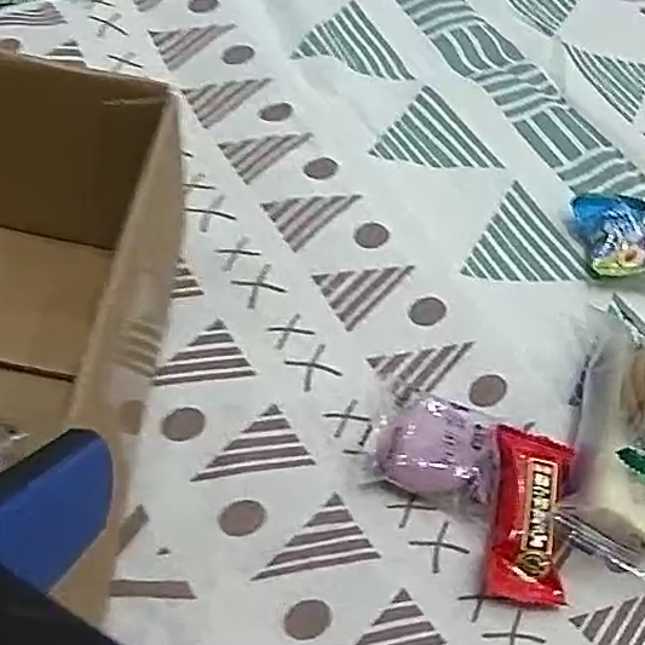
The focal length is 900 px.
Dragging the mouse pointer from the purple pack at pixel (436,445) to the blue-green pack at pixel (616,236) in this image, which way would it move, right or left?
Right
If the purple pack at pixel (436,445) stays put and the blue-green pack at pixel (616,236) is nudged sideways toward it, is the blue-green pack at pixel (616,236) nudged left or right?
Left
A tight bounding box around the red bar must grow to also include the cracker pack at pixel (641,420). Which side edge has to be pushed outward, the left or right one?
Right
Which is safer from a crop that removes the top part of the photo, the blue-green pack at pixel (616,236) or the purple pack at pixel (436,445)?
The purple pack
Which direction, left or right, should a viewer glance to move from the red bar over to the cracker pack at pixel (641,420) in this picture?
Right
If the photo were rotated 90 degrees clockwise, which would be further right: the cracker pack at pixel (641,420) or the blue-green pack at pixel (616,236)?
The blue-green pack
